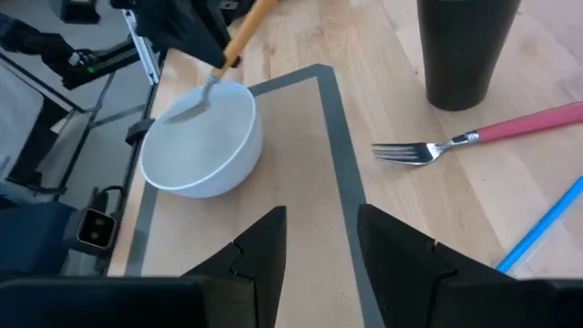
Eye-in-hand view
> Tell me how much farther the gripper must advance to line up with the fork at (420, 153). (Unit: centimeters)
18.5 cm.
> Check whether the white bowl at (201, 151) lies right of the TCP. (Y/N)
N.
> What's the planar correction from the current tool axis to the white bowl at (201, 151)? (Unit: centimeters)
Left 13.4 cm / down 6.7 cm.
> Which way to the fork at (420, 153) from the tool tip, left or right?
Right.
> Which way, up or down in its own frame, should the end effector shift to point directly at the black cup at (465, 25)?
Up.
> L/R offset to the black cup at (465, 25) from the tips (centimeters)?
Right 12.3 cm.
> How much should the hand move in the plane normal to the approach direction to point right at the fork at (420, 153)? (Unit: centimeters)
Right 11.7 cm / down 3.6 cm.
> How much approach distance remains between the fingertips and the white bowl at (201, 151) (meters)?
0.286 m.
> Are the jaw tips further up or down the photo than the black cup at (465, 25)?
Down.
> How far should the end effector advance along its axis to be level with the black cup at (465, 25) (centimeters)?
15.5 cm.
